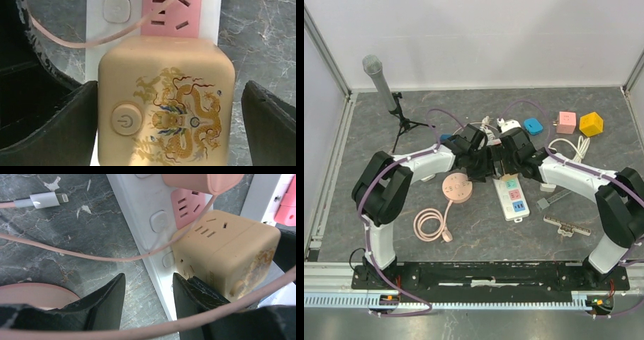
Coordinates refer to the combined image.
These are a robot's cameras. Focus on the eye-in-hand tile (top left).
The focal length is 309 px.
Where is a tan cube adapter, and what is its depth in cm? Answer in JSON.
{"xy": [165, 115], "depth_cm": 12.5}
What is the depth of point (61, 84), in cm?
12.8
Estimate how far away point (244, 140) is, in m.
0.222
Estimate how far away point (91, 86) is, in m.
0.137
